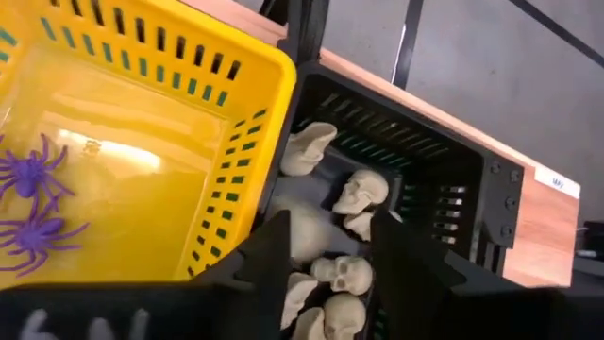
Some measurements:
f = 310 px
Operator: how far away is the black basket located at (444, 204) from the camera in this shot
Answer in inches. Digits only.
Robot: 6.9
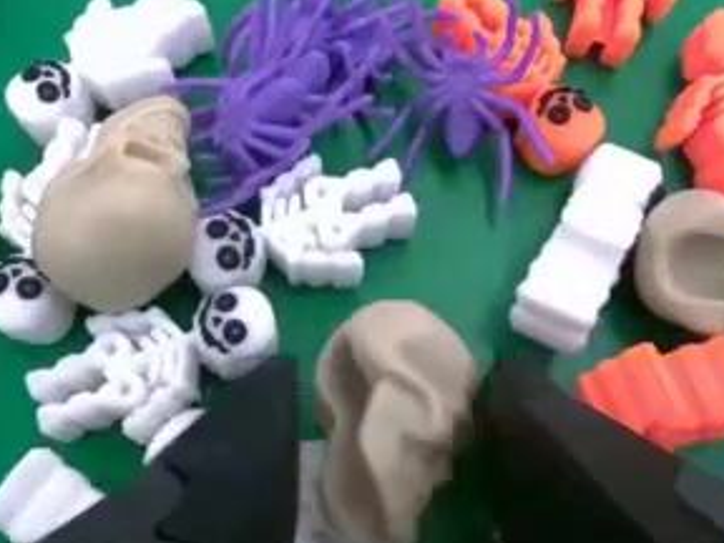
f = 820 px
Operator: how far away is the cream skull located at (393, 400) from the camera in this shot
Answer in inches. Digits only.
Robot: 4.1
